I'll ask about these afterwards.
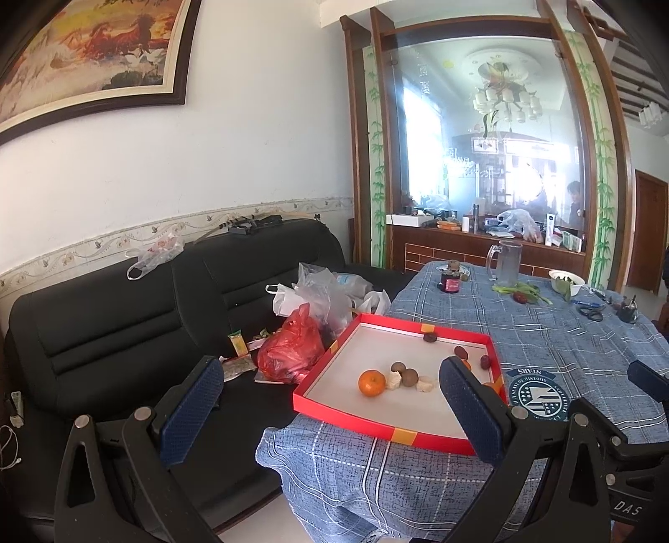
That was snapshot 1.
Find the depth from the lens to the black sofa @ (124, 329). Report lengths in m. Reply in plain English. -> Somewhere near 0.708 m.
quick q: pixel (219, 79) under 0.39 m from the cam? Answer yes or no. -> No
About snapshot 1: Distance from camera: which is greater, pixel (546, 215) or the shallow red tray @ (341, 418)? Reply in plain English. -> I think pixel (546, 215).
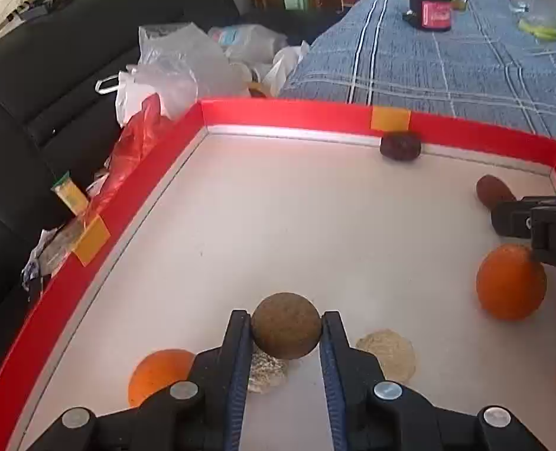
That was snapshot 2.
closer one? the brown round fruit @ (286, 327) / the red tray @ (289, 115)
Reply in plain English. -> The brown round fruit is in front.
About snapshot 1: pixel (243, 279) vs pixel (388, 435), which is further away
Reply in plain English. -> Pixel (243, 279), it's more distant.
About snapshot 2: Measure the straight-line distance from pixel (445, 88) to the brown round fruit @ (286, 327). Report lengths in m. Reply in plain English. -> Around 0.277 m, point to point.
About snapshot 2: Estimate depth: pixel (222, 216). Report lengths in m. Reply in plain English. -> About 0.200 m from the camera.
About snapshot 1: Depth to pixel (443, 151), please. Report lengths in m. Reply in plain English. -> It's 1.370 m away.
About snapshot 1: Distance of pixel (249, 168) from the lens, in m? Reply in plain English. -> The depth is 1.285 m.
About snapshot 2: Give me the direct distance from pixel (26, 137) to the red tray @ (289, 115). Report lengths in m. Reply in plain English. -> 0.773 m or so.
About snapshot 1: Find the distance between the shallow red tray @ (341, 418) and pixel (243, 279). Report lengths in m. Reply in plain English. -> I'd say 0.951 m.
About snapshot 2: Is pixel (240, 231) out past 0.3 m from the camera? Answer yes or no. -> No
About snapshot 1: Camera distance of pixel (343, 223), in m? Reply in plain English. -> Depth: 1.935 m.
